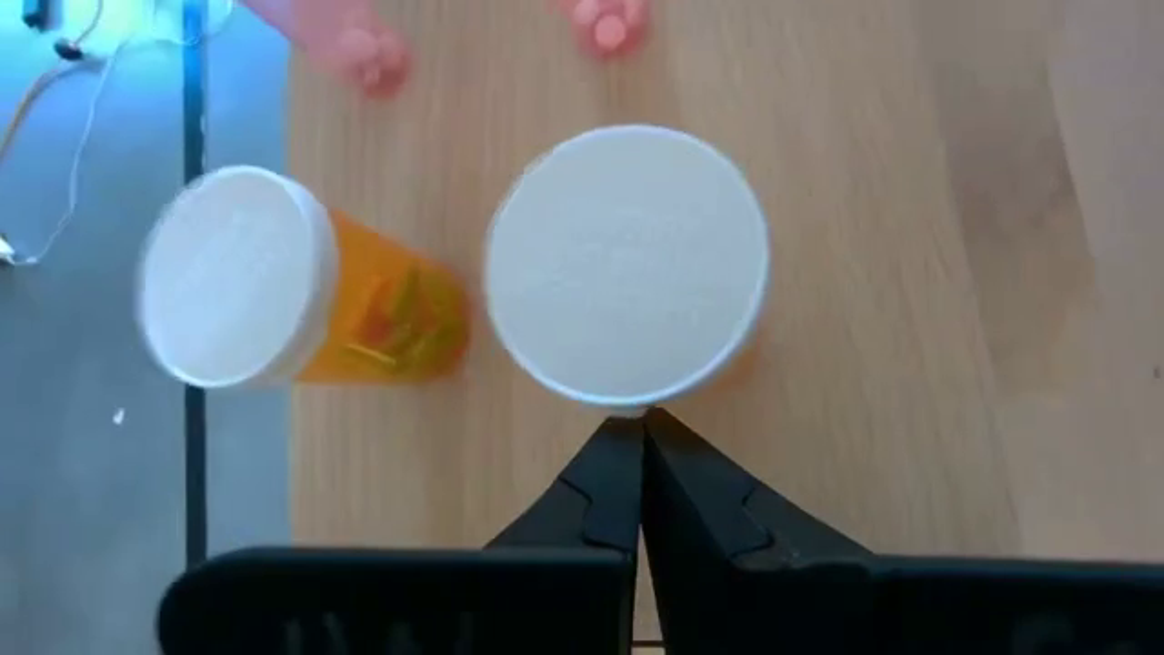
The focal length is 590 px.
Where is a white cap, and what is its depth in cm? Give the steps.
Location: (240, 257)
Edge pixels: (237, 168), (237, 384)
Size in the image = 384 − 168 = 216 px
Physical size ≈ 4.7 cm
Distance = focal length × physical size ÷ size in the image = 590 × 4.7 ÷ 216 = 12.8 cm
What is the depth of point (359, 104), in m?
0.199
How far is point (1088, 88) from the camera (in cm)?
25.9
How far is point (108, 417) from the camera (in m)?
1.556
